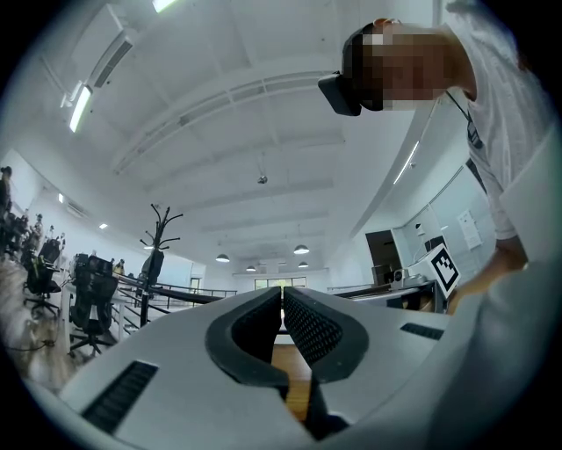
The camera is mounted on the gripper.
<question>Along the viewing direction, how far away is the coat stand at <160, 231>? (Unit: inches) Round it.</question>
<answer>It's about 38 in away.</answer>
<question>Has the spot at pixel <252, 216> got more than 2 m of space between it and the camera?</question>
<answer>Yep</answer>
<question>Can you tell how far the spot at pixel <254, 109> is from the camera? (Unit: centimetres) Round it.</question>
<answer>I'd say 193 cm.</answer>
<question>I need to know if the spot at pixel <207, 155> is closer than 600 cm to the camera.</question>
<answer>Yep</answer>
